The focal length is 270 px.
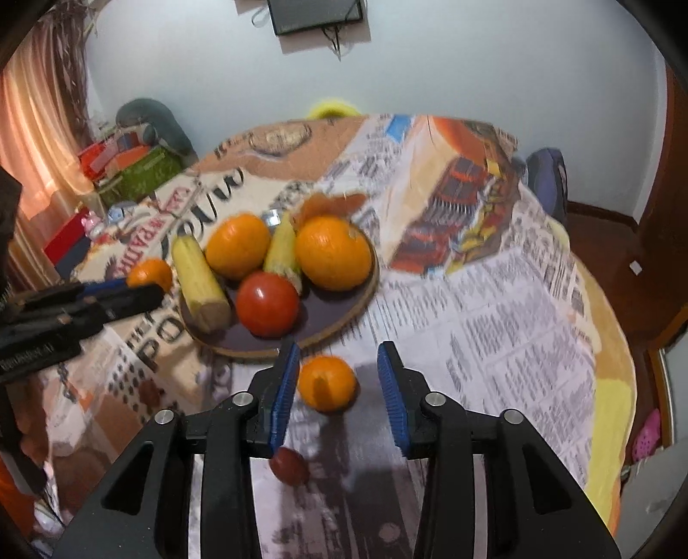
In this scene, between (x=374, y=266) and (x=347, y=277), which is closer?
(x=347, y=277)

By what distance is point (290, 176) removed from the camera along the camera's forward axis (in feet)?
1.34

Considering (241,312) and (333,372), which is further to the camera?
(241,312)

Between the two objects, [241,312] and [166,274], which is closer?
[166,274]

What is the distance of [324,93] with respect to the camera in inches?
40.15

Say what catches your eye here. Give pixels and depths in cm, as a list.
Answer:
- round table (494, 301): 19.3 cm
- plate (335, 318): 19.7 cm
- small dark red fruit (289, 466): 12.9 cm

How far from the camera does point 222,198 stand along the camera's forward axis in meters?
0.38

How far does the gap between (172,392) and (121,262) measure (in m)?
0.26

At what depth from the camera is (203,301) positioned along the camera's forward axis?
7.37 inches

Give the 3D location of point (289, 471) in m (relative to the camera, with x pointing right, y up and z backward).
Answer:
(-0.028, -0.110, -0.127)

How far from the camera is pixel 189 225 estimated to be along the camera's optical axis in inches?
13.61

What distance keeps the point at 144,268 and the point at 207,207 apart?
26.8 centimetres

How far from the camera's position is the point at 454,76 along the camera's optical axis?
2.699ft

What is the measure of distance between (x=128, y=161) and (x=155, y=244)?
4.012 feet

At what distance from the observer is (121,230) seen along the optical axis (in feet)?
1.14

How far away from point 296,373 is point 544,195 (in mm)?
1308

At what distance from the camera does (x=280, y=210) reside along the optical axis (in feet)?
1.13

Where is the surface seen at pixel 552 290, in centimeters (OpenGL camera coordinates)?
(19.9, -0.5, -18.6)
